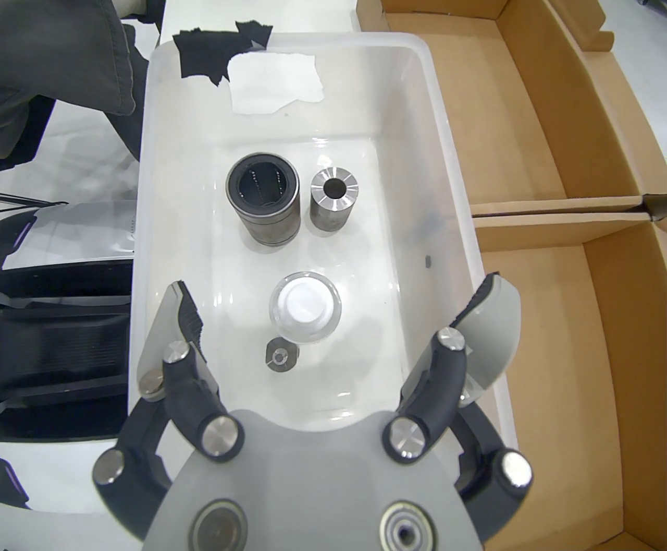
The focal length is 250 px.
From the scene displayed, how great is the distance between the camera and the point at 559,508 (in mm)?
198

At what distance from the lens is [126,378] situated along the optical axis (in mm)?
490

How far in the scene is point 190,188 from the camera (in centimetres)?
23.5

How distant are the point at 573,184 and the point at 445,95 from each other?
0.176 meters

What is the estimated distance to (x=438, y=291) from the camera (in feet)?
0.572

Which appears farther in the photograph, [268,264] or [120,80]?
[120,80]

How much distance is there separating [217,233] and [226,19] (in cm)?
28.4

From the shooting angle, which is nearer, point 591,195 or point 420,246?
point 420,246

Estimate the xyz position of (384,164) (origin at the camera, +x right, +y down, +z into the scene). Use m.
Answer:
(0.061, -0.102, 0.254)

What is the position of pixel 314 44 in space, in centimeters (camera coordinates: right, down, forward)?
(-0.7, -15.7, 17.1)

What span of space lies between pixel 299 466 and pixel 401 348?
19.2 cm

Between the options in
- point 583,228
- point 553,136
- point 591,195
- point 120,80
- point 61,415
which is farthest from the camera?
point 61,415

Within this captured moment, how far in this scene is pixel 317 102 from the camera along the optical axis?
218 millimetres

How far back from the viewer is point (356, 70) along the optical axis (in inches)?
7.56

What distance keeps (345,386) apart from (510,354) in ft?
0.536

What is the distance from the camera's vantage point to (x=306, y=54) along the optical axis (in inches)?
6.93

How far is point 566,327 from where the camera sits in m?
0.234

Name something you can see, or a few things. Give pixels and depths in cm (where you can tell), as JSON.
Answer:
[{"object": "black linear bearing", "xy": [263, 202]}, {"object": "grey metal sleeve", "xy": [333, 198], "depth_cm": 20.2}, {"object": "small grey nut", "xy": [282, 355], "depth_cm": 17.6}, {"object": "bin wall", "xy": [447, 173], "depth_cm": 15.4}]
